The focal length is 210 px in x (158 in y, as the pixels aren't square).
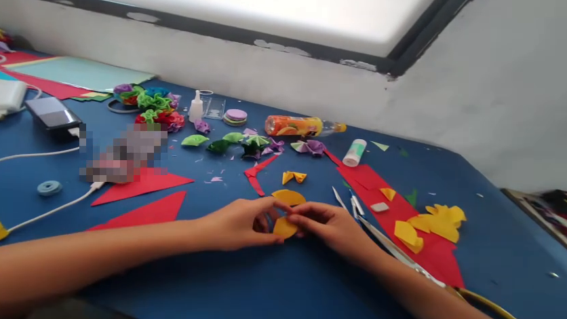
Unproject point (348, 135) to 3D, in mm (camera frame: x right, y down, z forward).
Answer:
(174, -93, 641)

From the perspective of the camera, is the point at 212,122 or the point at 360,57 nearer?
the point at 212,122

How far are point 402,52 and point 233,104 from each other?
445 millimetres

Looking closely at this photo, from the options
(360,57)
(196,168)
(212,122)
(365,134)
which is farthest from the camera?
(365,134)

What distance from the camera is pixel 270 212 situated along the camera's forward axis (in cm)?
33.0

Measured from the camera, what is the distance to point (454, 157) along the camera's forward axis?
0.73 m

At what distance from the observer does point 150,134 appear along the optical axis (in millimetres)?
391

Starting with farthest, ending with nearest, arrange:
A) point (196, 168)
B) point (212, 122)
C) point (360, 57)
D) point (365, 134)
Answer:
point (365, 134), point (360, 57), point (212, 122), point (196, 168)

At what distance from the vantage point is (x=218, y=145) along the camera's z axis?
39.7 cm

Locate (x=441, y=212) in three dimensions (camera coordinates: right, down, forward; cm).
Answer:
(26.6, 11.4, 47.6)

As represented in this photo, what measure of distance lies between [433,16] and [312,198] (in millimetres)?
552

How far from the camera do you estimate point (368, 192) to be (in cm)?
47.1

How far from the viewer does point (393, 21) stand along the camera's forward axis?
0.49 metres

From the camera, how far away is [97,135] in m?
0.35

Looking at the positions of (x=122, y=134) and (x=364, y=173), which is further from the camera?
(x=364, y=173)

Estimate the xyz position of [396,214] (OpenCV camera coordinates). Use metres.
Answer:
(0.187, 0.119, 0.454)

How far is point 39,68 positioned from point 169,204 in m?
0.70

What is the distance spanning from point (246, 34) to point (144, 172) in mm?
504

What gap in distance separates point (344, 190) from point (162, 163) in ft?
1.12

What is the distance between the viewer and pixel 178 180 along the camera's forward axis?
340 millimetres

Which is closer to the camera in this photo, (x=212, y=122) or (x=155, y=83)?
(x=212, y=122)

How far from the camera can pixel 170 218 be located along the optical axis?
0.30 meters

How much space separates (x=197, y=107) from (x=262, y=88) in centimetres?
26.0
